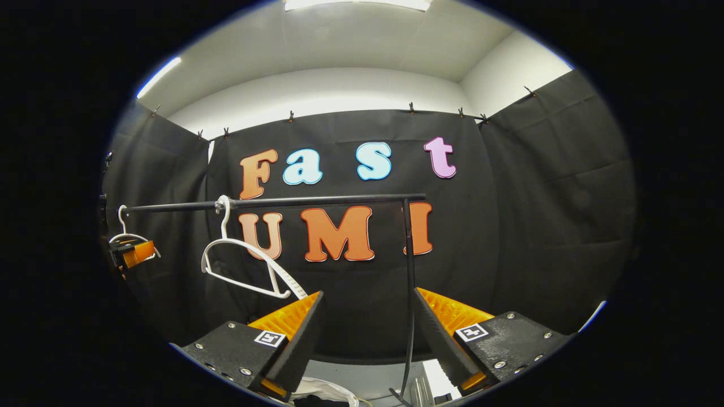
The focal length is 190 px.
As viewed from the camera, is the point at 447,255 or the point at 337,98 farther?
the point at 337,98

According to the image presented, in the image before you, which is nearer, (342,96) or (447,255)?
(447,255)

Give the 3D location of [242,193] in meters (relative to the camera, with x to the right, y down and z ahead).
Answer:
(-0.763, -0.102, 0.964)

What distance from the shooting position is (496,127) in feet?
3.132

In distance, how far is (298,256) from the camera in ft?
3.030

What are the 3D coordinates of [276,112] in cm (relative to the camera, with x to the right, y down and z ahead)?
(-65.0, -81.6, 107.3)

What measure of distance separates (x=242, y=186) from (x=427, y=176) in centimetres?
115.7

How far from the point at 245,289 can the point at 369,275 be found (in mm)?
926

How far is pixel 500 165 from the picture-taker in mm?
956

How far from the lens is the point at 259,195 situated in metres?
0.967

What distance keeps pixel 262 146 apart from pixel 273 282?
113.4 cm

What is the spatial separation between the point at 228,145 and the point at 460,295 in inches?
80.51

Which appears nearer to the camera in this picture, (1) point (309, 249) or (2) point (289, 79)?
(1) point (309, 249)

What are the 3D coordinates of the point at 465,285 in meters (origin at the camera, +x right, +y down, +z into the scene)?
(0.664, 0.564, 0.918)

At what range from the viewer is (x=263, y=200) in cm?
31.5

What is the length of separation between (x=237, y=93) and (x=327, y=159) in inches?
65.02

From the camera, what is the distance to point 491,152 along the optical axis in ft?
3.345

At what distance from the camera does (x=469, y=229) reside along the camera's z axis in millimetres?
958

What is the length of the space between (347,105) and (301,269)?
1.269m

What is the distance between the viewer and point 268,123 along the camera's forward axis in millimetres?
1047

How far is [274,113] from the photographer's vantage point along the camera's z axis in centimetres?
107.2
